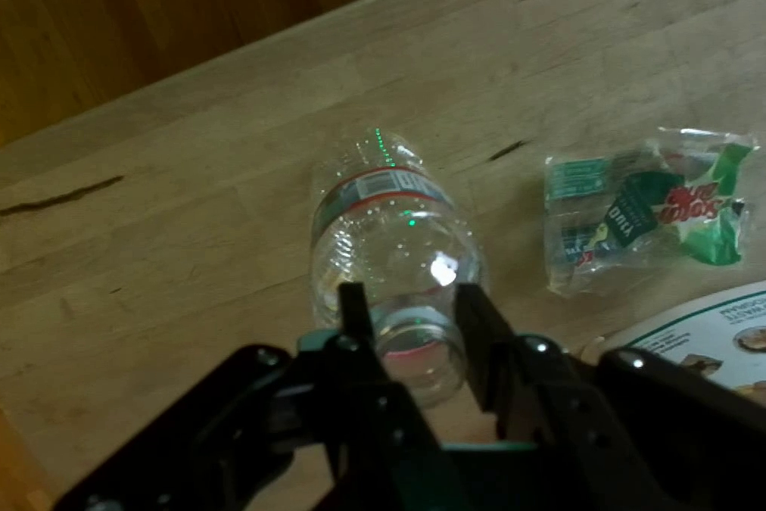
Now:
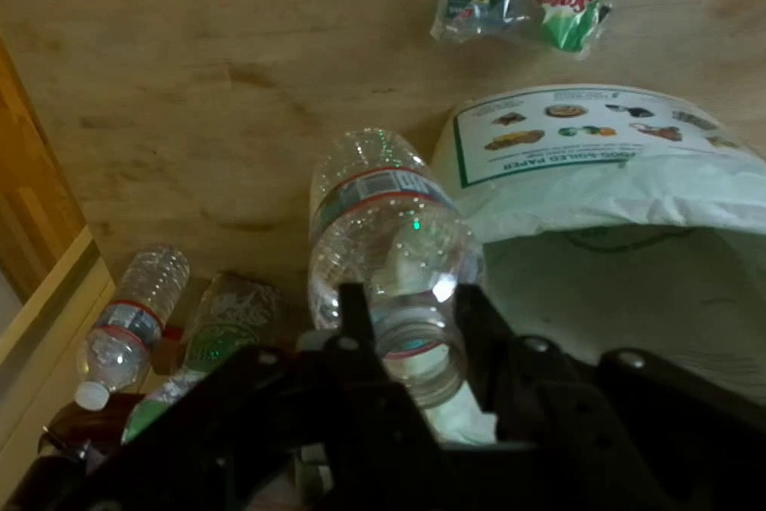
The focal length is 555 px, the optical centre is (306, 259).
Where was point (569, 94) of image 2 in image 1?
[740, 308]
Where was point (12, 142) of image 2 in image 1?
[15, 447]
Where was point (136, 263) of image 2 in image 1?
out of view
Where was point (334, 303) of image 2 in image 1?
moved
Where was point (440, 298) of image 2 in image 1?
moved
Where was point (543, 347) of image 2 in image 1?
on the gripper
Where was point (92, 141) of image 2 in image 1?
hidden
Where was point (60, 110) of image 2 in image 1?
hidden
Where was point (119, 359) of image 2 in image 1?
out of view
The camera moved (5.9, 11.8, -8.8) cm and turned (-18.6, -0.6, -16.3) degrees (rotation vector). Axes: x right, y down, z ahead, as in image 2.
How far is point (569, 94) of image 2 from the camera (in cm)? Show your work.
In image 1: (740, 308)
Lens distortion: small
With the camera's turn undone = (740, 308) rotated by (18.6, 0.6, 16.3) degrees = (739, 250)
Shift in x = 739 − 569 = 170 px
Pixels from centre = 739 − 306 = 433 px
Depth = (focal length × move right − pixels from centre × move ahead) / shift = (555 × 5.9 − 433 × (-8.8)) / 170 = (3274.5 − (-3810.4)) / 170 = 7084.9 / 170 = 41.7 cm
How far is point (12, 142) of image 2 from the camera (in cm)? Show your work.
In image 1: (15, 447)
Lens distortion: small
With the camera's turn undone = (15, 447) rotated by (18.6, 0.6, 16.3) degrees = (17, 178)
Shift in y = 178 − 142 = 36 px
Pixels from centre = 178 − 259 = -81 px
Depth = (focal length × move down − pixels from centre × move ahead) / shift = (555 × 11.8 − (-81) × (-8.8)) / 36 = (6549 − 712.8) / 36 = 5836.2 / 36 = 162.1 cm
